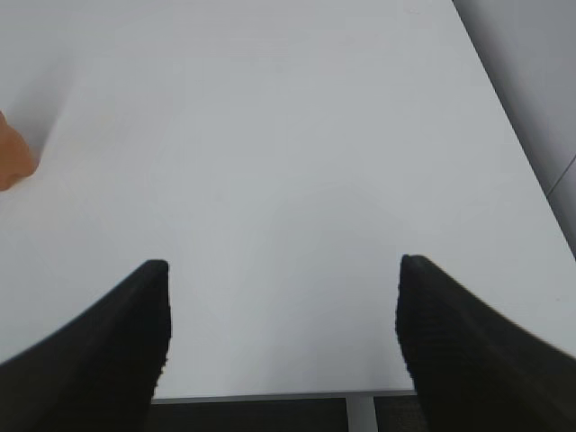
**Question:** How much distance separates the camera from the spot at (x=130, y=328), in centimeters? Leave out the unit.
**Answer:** 9.3

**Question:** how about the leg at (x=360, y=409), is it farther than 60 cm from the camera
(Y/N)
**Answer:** N.

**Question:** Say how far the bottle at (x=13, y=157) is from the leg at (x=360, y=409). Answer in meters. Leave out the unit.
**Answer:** 0.389

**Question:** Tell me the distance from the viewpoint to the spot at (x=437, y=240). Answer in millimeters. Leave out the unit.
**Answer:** 408

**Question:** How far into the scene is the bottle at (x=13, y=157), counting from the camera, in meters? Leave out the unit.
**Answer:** 0.423

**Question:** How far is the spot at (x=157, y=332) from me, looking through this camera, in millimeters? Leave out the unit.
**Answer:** 108

